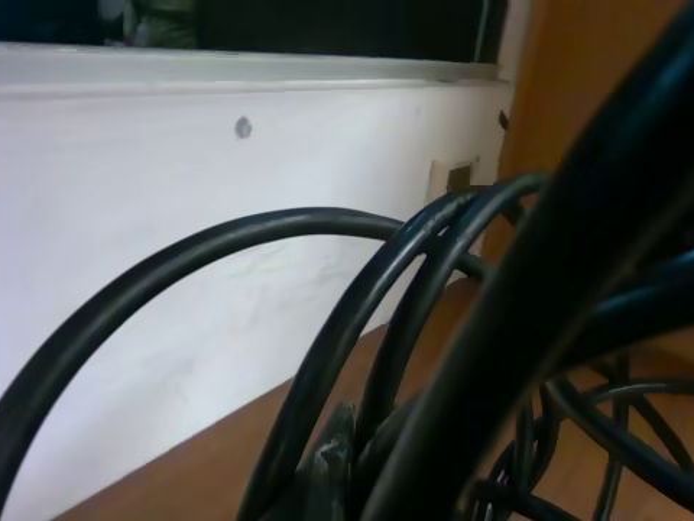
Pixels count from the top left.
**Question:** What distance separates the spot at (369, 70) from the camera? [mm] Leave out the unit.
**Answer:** 569

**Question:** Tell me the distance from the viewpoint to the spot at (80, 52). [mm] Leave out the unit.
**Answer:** 349

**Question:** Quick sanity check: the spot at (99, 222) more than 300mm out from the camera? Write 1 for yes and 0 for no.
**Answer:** 1

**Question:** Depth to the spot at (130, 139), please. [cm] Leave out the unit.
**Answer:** 37.1

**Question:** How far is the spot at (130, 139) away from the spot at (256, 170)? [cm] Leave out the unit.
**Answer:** 12.5

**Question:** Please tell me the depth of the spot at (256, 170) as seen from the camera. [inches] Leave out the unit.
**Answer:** 18.4

